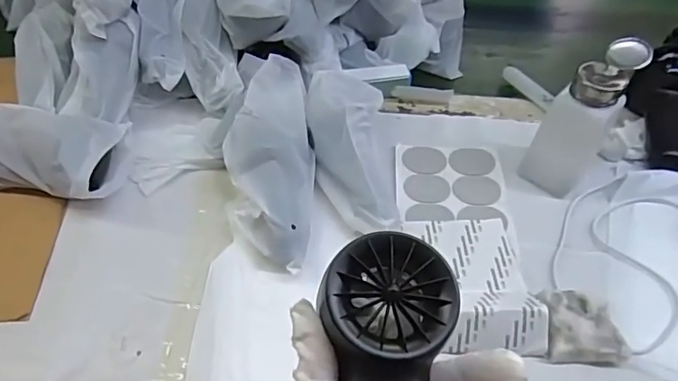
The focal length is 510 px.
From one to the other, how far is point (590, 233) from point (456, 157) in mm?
150

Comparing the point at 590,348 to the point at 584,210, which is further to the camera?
the point at 584,210

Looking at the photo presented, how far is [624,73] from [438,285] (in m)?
0.361

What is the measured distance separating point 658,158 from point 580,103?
147 mm

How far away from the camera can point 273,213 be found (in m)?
0.474

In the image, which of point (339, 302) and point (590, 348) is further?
point (590, 348)

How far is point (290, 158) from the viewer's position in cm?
49.5

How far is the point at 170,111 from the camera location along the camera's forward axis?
634mm

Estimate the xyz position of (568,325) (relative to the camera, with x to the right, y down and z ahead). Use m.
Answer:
(0.182, 0.109, 0.437)

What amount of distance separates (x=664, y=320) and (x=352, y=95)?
0.341 meters

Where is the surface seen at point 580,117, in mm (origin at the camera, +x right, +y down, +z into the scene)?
(218, -66, 505)

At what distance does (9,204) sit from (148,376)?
0.273m

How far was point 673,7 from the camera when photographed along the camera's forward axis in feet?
3.927

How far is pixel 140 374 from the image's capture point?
40.9 cm

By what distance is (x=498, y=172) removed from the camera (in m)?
0.571

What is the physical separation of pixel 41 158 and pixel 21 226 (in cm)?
8.4

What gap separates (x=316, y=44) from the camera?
616mm

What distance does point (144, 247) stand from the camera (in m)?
0.495

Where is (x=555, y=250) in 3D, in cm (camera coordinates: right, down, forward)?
(19.9, 5.7, 50.8)

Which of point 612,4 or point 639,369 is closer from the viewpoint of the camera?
point 639,369

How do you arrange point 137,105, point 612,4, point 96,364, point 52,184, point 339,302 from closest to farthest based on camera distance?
1. point 339,302
2. point 96,364
3. point 52,184
4. point 137,105
5. point 612,4

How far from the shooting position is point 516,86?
27.49 inches

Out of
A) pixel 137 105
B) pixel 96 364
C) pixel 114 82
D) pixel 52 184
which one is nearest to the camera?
pixel 96 364
